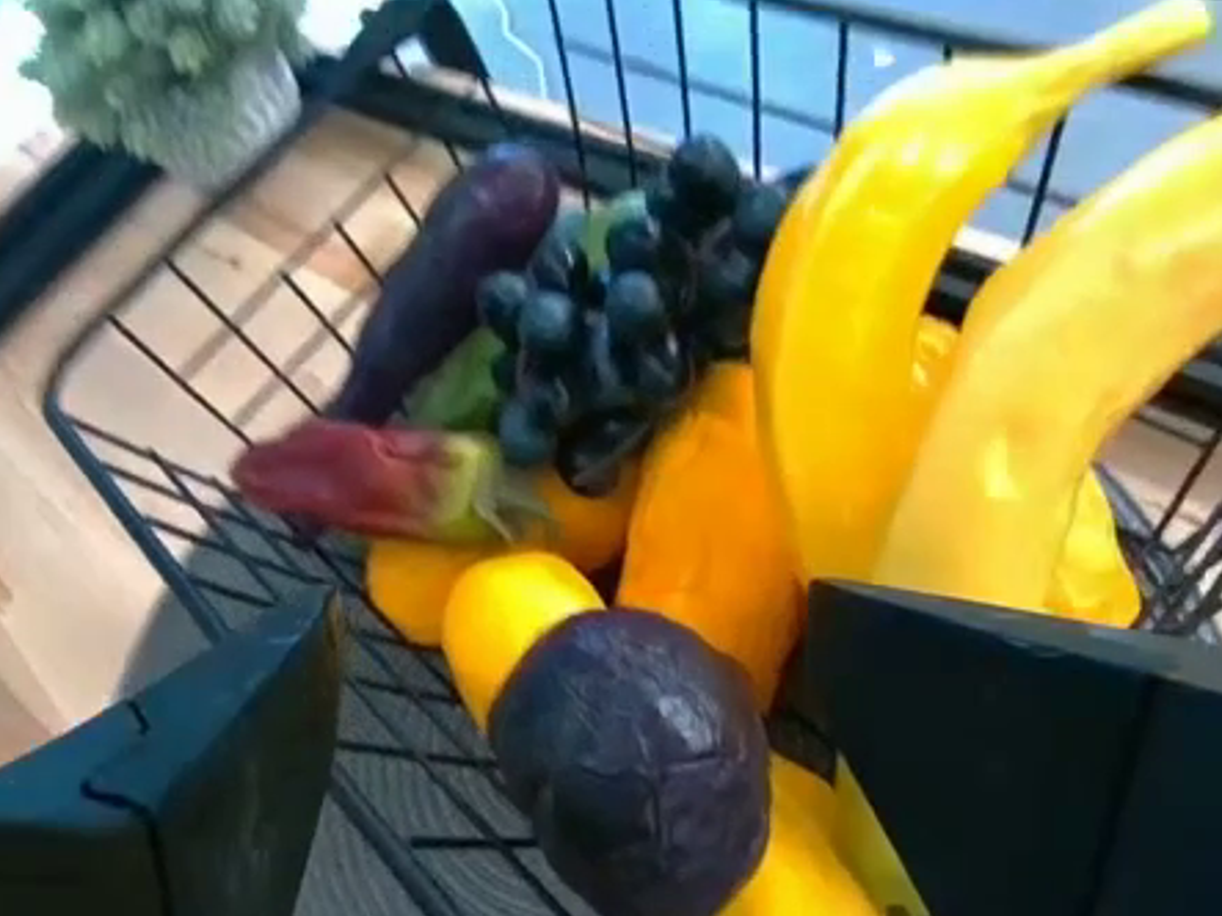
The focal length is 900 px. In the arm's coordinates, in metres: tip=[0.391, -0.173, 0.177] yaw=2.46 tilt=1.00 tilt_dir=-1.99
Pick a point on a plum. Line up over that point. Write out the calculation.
Plum: pixel (635, 754)
Spot straight below the gripper: (693, 765)
Offset right in the picture ≈ -0.010 m
Offset up in the picture ≈ 0.002 m
Picture right, in the arm's axes = (cos(yaw), sin(yaw)) = (cos(2.46), sin(2.46)) = (-0.777, 0.630)
Picture up, in the arm's axes = (-sin(yaw), cos(yaw)) = (-0.630, -0.777)
Move = offset right * picture right + offset up * picture up = -0.010 * (-0.777, 0.630) + 0.002 * (-0.630, -0.777) = (0.007, -0.008) m
New position = tip + move = (0.391, -0.173) + (0.007, -0.008) = (0.398, -0.181) m
Length of the move = sqrt(0.007^2 + (-0.008)^2) = 0.011 m
Lined up before the move (within 0.02 m)? 0.011 < 0.02, so yes
